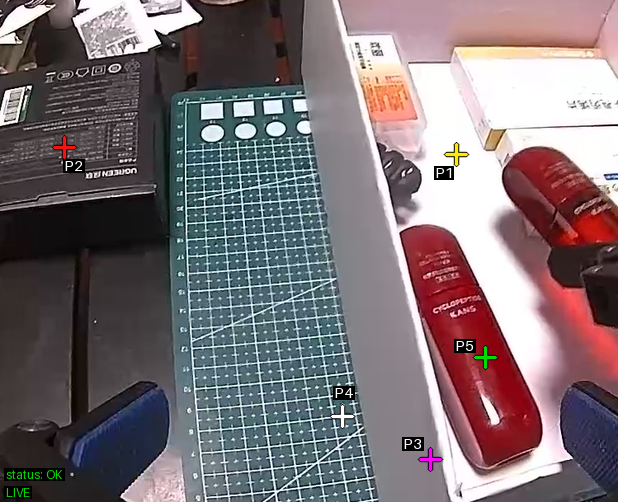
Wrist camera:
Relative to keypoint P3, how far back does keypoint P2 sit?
approximately 12.3 cm

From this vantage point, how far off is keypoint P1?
approximately 34.3 cm

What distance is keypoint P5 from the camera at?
approximately 24.6 cm

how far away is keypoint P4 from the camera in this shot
approximately 26.4 cm

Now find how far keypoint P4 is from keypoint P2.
approximately 18.4 cm

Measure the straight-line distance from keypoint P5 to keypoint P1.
approximately 14.0 cm

